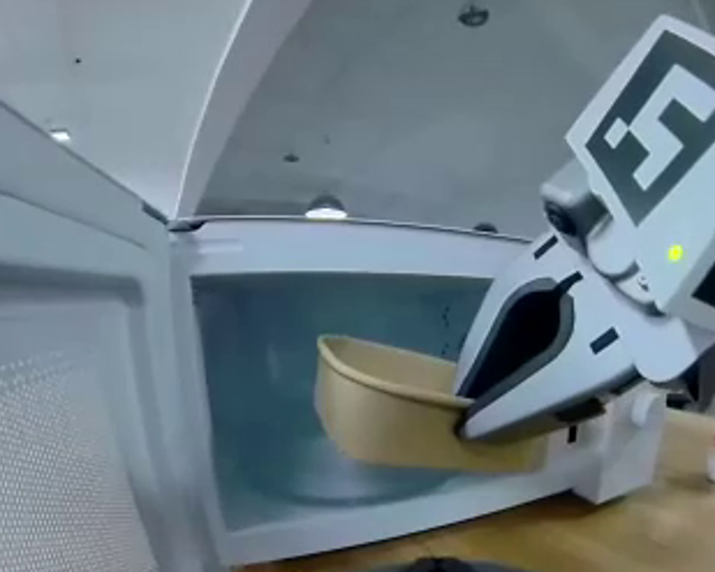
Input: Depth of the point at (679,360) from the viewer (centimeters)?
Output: Its depth is about 8.0 cm.
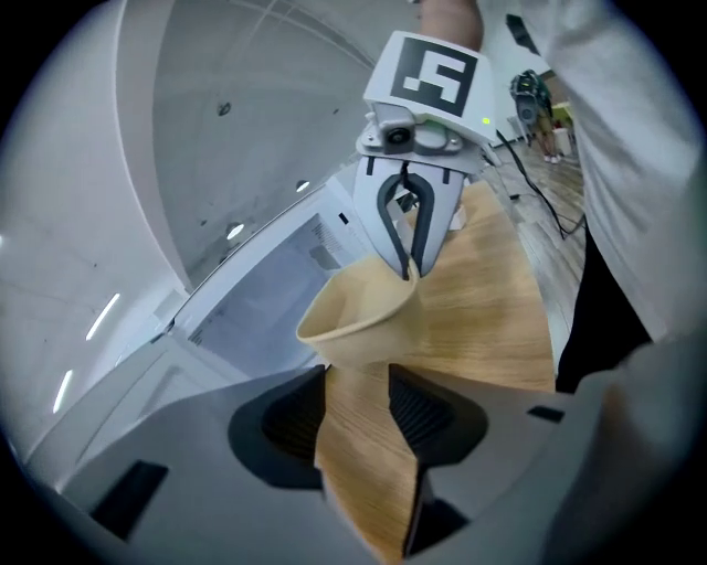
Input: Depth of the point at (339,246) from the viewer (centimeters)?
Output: Its depth is about 30.8 cm.
